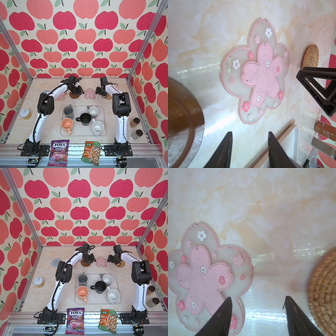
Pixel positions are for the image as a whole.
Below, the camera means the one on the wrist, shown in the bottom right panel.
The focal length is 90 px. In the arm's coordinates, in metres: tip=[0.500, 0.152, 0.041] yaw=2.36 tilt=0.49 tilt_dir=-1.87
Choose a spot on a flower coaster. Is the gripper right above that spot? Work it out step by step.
Flower coaster: at (201, 275)
Going straight down, the gripper lands at: (262, 293)
Gap right in the picture ≈ -0.090 m
Gap up in the picture ≈ 0.013 m
Picture right, in the arm's axes = (cos(yaw), sin(yaw)) = (cos(2.36), sin(2.36)) = (-0.710, 0.704)
Picture up, in the arm's axes = (-sin(yaw), cos(yaw)) = (-0.704, -0.710)
Move = gap right × picture right + gap up × picture up = -0.090 × (-0.710, 0.704) + 0.013 × (-0.704, -0.710) = (0.055, -0.073) m
Goal = tip + move = (0.500, 0.152) + (0.055, -0.073) = (0.555, 0.079) m
Distance to move = √(0.055² + (-0.073)²) = 0.091 m
Lined up (within 0.02 m)? 0.091 ≥ 0.02, so no
